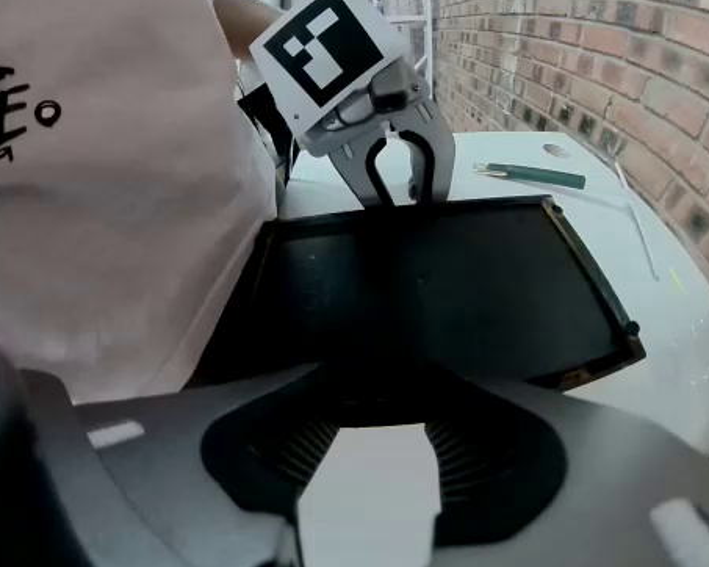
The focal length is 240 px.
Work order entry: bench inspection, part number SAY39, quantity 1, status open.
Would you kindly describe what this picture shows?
A gripper with a black-and-white square marker reaches to the edge of a black rectangular panel or tray on a white table, with a person in a light top on the left and a brick wall on the right.
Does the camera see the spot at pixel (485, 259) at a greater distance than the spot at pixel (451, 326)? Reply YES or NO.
YES
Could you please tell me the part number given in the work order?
The part number is SAY39.
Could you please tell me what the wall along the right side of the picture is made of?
Bricks
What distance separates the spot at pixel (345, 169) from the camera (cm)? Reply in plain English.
The spot at pixel (345, 169) is at a depth of 17.6 centimetres.
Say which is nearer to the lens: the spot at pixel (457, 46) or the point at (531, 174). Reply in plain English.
Comparing the spot at pixel (457, 46) with the point at (531, 174), the nearer to the camera is the point at (531, 174).
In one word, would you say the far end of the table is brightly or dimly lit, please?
Brightly
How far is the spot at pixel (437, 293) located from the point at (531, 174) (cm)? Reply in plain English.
The straight-line distance between the spot at pixel (437, 293) and the point at (531, 174) is 25.7 centimetres.
